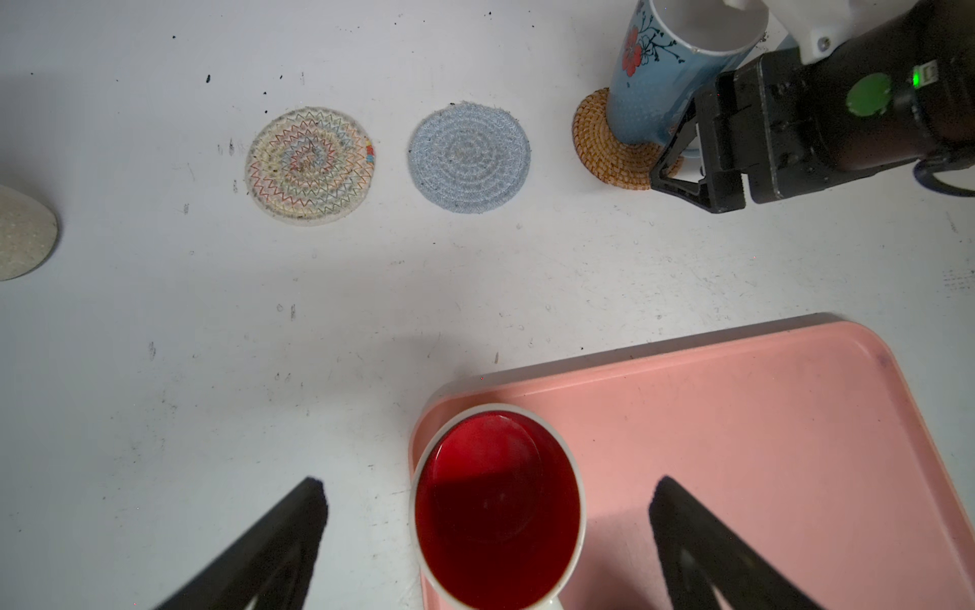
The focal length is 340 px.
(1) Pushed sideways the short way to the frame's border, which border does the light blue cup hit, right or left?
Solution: right
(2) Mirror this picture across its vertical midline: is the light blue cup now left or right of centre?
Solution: left
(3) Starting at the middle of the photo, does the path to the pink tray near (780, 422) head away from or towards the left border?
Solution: away from
